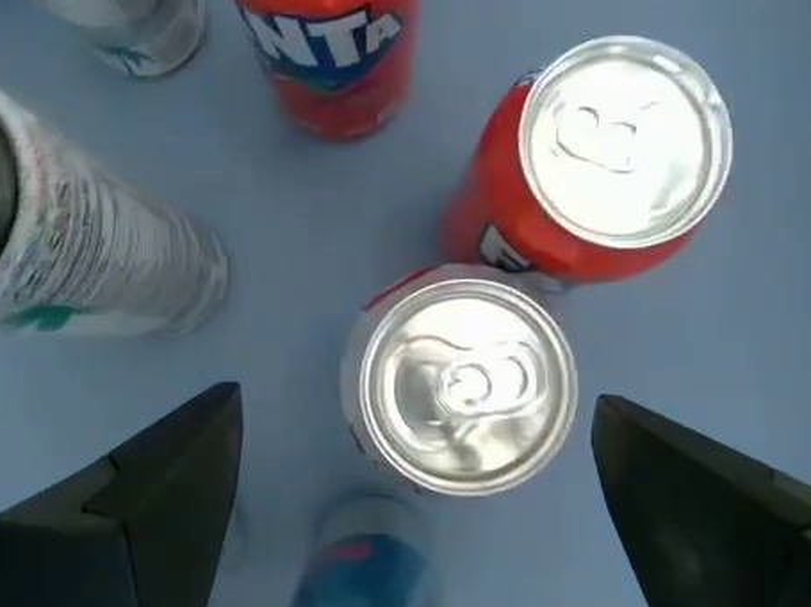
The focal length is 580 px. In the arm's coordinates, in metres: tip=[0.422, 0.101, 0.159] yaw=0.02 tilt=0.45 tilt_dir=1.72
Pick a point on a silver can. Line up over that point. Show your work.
Silver can: pixel (141, 32)
Where the gripper would land: (420, 411)
Gap right in the image ~ -0.110 m
Gap up in the image ~ 0.147 m
Image right, in the arm's axes = (cos(yaw), sin(yaw)) = (cos(0.02), sin(0.02)) = (1.000, 0.020)
Image up, in the arm's axes = (-sin(yaw), cos(yaw)) = (-0.020, 1.000)
Move = gap right * image right + gap up * image up = -0.110 * (1.000, 0.020) + 0.147 * (-0.020, 1.000) = (-0.113, 0.145) m
New position = tip + move = (0.422, 0.101) + (-0.113, 0.145) = (0.309, 0.246) m
Distance to move = sqrt((-0.113)**2 + 0.145**2) = 0.184 m
Lined up already (within 0.02 m)? 0.184 >= 0.02, so no
